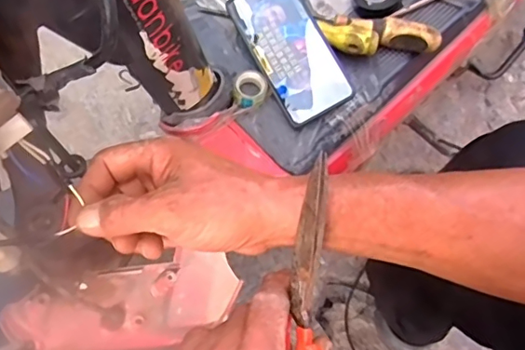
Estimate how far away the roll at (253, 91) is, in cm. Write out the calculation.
Edges: (251, 69), (251, 107)
Physical span ≈ 4.0 cm
Apparent span = 107 − 69 = 38 px
Focal length ≈ 530 px
Depth = focal length × physical span ÷ apparent span = 530 × 4.0 ÷ 38 = 55.8 cm
